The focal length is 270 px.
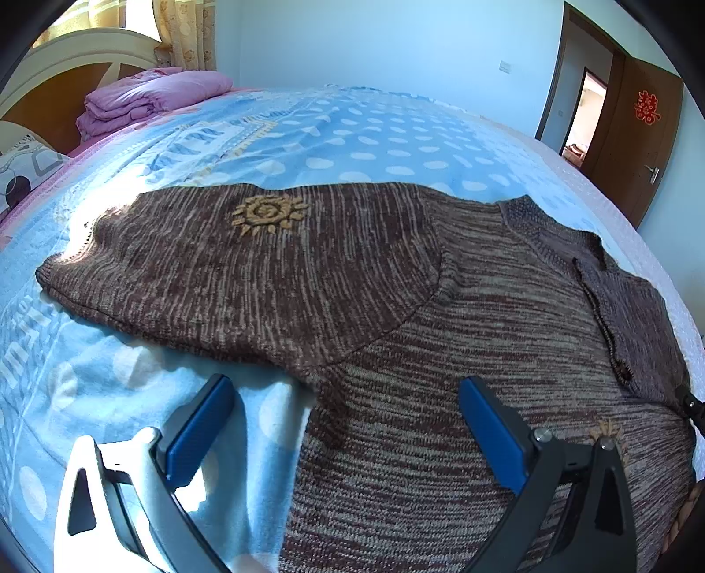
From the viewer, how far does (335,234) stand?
0.169 meters

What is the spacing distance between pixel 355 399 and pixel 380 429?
16 millimetres

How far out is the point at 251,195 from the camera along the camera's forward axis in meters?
0.198

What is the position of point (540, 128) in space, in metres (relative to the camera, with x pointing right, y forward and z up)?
(1.595, 1.414, 1.403)

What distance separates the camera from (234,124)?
1.119ft

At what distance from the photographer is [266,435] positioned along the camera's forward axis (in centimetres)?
9.0

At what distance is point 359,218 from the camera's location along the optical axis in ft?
0.597

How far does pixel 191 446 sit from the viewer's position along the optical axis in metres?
0.066

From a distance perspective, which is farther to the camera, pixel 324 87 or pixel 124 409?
pixel 324 87

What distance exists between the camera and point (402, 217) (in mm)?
183

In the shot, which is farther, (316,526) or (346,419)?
(346,419)

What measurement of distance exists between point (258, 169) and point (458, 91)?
2.043 meters

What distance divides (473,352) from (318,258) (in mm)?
98

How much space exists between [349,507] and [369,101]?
793 millimetres

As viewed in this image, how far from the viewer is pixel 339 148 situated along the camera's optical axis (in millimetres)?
294

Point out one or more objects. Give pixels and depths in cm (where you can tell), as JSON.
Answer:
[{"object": "yellow sun emblem", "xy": [268, 213], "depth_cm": 17.9}, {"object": "blue dotted blanket", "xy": [353, 141], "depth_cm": 31.8}, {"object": "brown marled knit sweater", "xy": [441, 309], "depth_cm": 13.5}, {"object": "headboard", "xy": [65, 57]}, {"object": "folded purple quilt", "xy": [149, 99]}, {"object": "brown door", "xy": [635, 146]}]

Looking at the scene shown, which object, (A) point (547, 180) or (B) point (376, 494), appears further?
(A) point (547, 180)

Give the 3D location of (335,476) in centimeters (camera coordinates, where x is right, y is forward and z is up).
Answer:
(-0.3, 8.1, -6.2)
